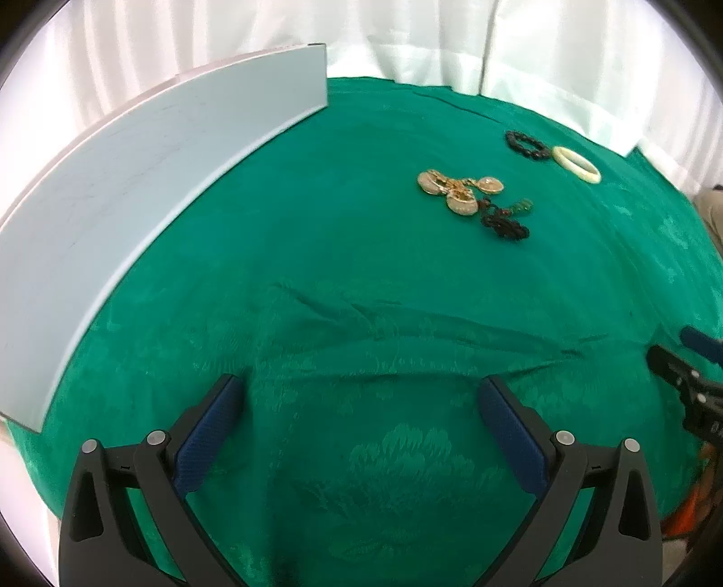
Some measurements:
<question>Is the point at (329, 254) more than 0.07m from where the picture was taken?</question>
<answer>Yep.</answer>
<question>Say the depth of the pale grey box located at (135, 180).</question>
<answer>0.132m.</answer>
<question>From the camera's point of view, is the point at (208, 426) more than 0.06m away?</question>
<answer>Yep.</answer>
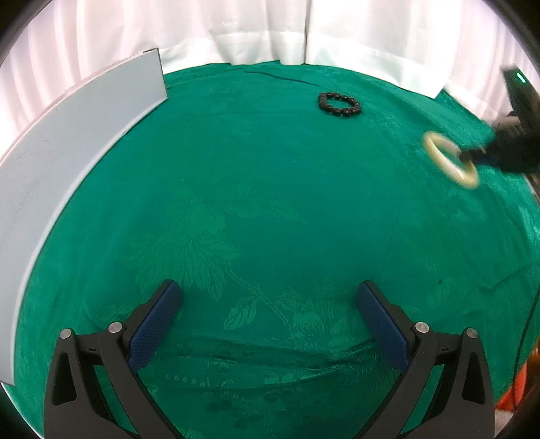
<question>Is the point at (295, 353) more than 0.04m from where the picture was taken?</question>
<answer>Yep.</answer>
<question>Say the depth of the point at (234, 88).</question>
<answer>0.291m.</answer>
<question>From the camera's point of view, is the point at (254, 80) more than 0.2m away?</question>
<answer>Yep.</answer>
